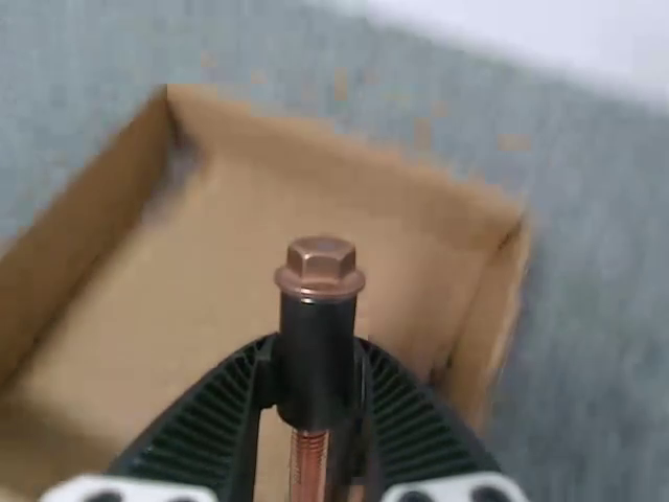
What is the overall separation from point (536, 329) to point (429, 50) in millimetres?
170

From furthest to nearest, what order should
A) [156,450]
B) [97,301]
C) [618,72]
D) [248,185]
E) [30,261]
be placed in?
1. [618,72]
2. [248,185]
3. [97,301]
4. [30,261]
5. [156,450]

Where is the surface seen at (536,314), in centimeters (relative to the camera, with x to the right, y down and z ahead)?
(7.8, 2.5, 19.3)

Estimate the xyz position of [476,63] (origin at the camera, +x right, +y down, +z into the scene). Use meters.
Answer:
(0.074, -0.106, 0.267)

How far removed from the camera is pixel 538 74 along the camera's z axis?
0.264m

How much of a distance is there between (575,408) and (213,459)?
0.147 m

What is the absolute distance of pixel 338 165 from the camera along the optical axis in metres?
0.190

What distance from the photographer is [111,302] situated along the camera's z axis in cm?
18.4

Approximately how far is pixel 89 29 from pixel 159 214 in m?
0.143

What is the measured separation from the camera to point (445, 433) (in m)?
0.085

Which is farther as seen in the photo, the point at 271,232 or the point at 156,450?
the point at 271,232

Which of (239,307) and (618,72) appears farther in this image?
(618,72)

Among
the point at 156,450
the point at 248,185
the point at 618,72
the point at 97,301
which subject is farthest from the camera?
the point at 618,72

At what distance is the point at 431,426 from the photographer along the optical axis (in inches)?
3.42

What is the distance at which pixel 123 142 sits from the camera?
181 mm

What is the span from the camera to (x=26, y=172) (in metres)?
0.218

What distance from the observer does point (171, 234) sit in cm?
19.9

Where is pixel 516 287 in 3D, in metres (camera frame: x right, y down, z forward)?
(0.057, 0.012, 0.156)

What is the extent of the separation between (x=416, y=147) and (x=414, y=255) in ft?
0.207

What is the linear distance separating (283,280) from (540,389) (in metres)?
0.125

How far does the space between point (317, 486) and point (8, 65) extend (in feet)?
0.885

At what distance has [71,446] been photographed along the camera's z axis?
16.1 cm

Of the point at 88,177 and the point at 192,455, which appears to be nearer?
the point at 192,455
